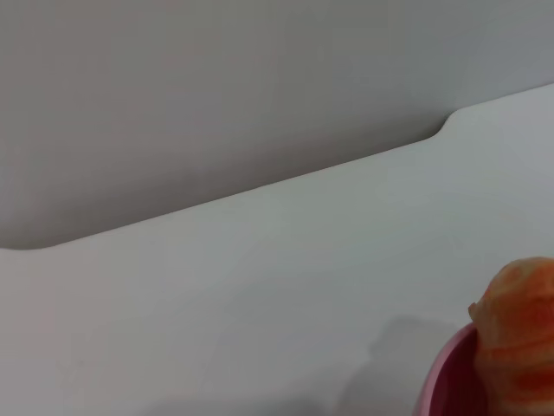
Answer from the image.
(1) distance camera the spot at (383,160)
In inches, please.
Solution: 16.6 in
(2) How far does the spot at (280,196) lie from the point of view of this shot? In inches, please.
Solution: 15.2 in
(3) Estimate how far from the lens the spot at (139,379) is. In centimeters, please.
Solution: 28.1 cm
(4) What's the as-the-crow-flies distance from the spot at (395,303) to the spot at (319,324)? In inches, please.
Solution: 2.0 in
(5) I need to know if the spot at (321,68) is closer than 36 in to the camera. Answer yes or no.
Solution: yes
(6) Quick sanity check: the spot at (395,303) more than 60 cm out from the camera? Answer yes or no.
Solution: no
